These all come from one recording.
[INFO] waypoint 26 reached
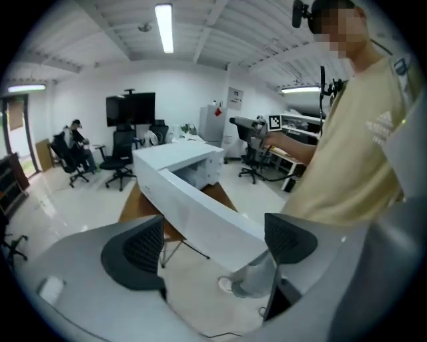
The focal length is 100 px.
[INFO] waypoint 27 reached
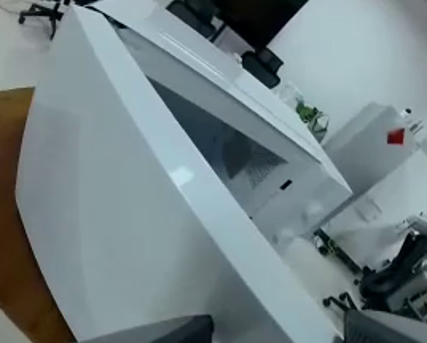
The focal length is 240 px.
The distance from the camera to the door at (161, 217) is 0.10 m.
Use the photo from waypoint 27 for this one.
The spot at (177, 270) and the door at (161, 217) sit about 0.02 m from each other.
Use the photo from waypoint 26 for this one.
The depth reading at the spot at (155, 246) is 0.06 m.
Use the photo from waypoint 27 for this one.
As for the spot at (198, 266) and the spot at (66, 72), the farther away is the spot at (66, 72).
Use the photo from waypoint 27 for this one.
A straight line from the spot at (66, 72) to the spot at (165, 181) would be 0.10 m long.
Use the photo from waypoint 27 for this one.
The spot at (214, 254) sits 0.09 m from the camera.
